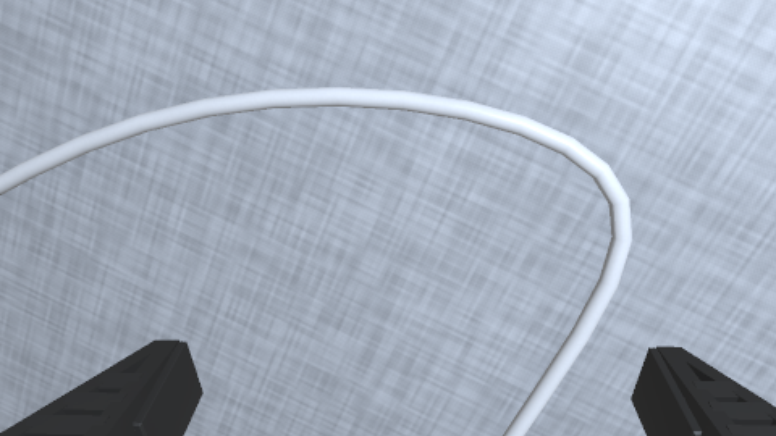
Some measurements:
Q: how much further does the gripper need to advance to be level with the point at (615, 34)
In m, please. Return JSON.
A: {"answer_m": 0.060}
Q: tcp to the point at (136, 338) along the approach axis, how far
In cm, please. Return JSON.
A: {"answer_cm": 5.0}
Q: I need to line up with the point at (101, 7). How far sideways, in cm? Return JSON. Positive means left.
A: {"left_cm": 8.5}
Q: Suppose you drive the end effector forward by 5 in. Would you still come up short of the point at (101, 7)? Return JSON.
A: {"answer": false}
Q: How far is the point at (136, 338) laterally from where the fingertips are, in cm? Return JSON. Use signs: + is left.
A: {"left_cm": 9.0}
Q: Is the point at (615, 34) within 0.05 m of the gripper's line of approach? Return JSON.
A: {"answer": false}
